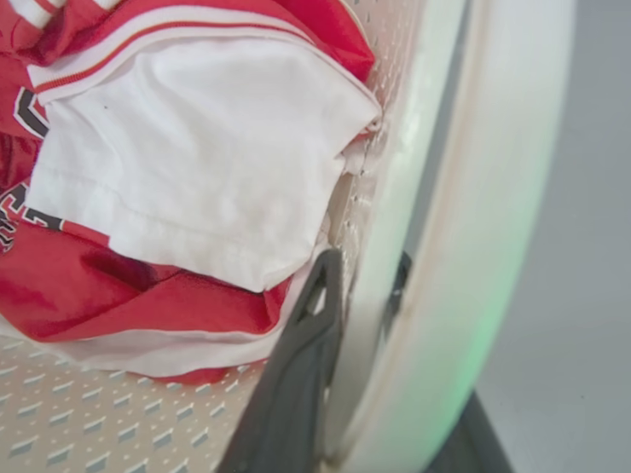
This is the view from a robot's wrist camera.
The depth at point x=623, y=126 is 10.0 inches.
The depth at point x=183, y=385 is 7.7 inches.
The depth at point x=43, y=335 is 7.6 inches.
The depth at point x=180, y=270 is 7.7 inches.
The depth at point x=6, y=438 is 6.7 inches.
The depth at point x=31, y=69 is 7.9 inches.
distance from point x=535, y=408 to point x=31, y=69 is roughly 13.1 inches
Point x=535, y=408 appears at a camera distance of 10.2 inches.
